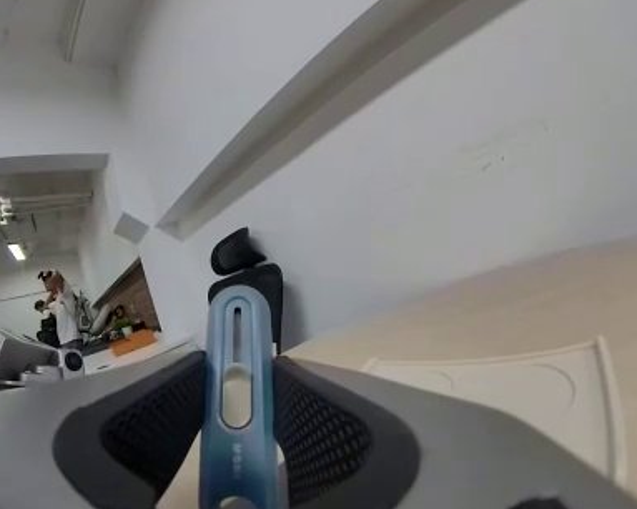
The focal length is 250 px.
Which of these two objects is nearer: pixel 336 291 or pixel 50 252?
pixel 336 291

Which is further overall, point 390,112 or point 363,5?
point 390,112

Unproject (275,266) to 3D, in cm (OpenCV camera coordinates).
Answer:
(-16.3, 5.0, 96.4)

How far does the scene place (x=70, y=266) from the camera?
375.7 cm

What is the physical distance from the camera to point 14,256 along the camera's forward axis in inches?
106.48

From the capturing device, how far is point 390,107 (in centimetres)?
67.9

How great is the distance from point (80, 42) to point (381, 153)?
2265 mm

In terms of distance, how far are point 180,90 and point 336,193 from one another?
91.2 centimetres

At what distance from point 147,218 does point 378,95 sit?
1419mm

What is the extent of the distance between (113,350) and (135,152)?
1314mm

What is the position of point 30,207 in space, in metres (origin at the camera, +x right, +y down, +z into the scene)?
(-3.774, -0.539, 1.885)

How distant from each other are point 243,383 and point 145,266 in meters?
1.826

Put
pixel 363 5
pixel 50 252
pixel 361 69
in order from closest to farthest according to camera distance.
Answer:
pixel 363 5 < pixel 361 69 < pixel 50 252

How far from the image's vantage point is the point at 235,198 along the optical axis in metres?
1.098

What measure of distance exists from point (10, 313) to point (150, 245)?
516.3 cm

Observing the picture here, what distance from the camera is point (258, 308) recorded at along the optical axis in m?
0.113

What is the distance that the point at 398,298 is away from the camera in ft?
2.653

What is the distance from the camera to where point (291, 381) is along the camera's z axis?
0.312 feet

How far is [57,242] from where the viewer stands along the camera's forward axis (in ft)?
10.979

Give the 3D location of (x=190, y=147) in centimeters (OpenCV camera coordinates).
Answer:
(-56.1, -49.0, 96.3)

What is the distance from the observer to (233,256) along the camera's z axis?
3.543 feet

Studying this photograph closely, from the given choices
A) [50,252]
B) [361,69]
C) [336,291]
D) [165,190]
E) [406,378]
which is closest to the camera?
[406,378]

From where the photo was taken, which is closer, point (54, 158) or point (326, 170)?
point (326, 170)
